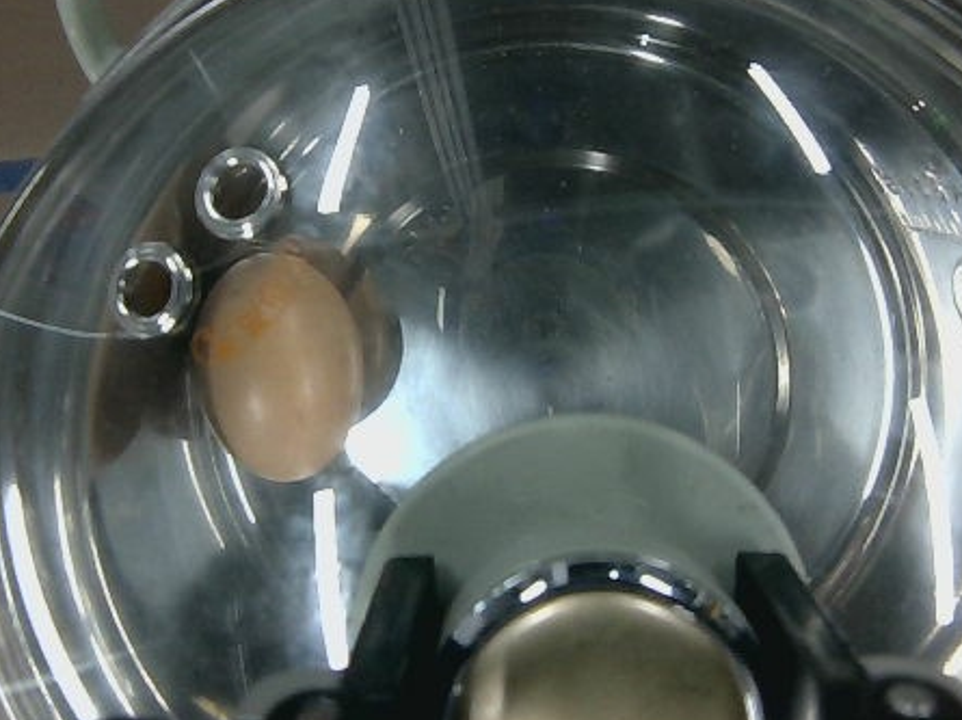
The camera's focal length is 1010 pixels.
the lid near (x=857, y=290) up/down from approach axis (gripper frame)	Up 0.03 meters
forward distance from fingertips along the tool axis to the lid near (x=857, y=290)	0.12 meters
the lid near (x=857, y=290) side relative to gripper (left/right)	Right
